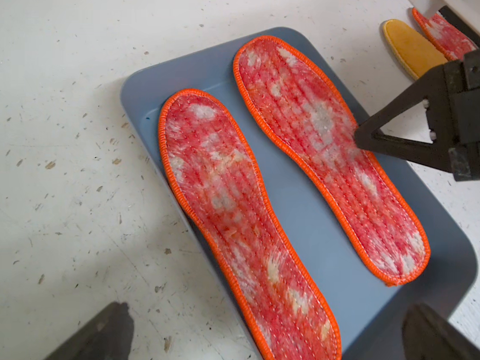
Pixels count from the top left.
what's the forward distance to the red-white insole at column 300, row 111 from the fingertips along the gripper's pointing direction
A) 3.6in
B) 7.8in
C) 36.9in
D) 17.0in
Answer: B
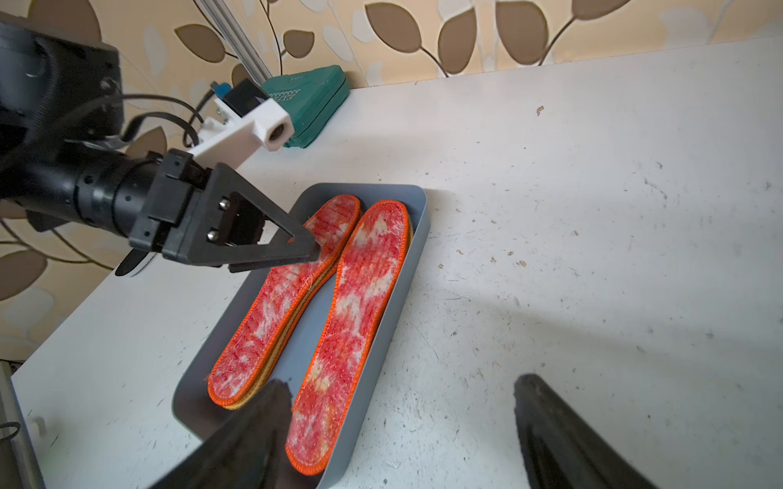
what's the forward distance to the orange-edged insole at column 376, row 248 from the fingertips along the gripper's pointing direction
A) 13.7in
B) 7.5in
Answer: B
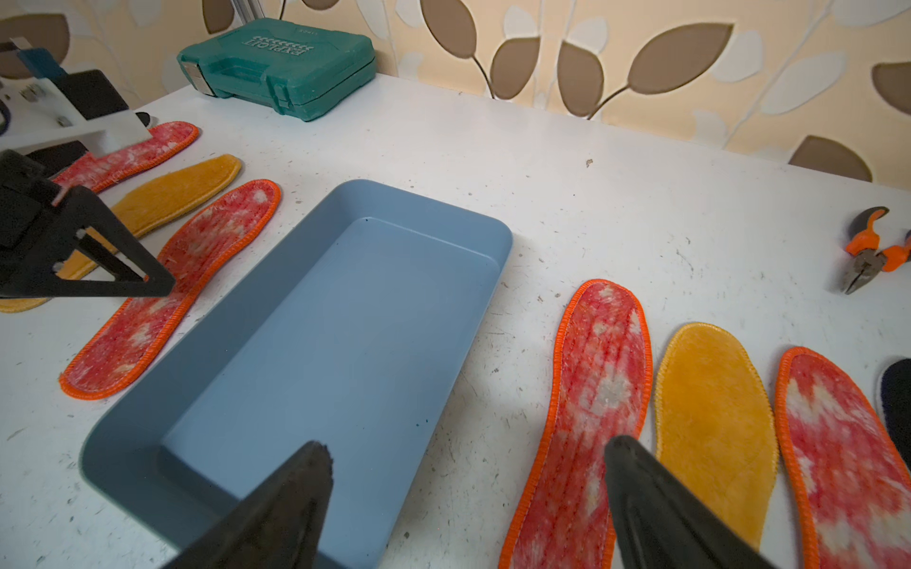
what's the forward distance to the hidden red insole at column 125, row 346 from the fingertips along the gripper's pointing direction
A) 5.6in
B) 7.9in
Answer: A
